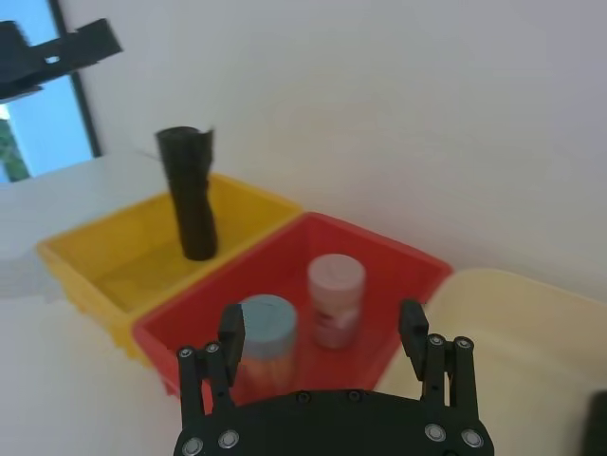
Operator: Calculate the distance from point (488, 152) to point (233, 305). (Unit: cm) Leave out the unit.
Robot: 27.7
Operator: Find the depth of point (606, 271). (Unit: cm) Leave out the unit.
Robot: 31.5
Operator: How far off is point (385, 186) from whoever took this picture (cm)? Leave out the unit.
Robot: 42.6
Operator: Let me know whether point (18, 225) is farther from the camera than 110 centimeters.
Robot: No
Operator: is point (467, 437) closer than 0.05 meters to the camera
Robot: No
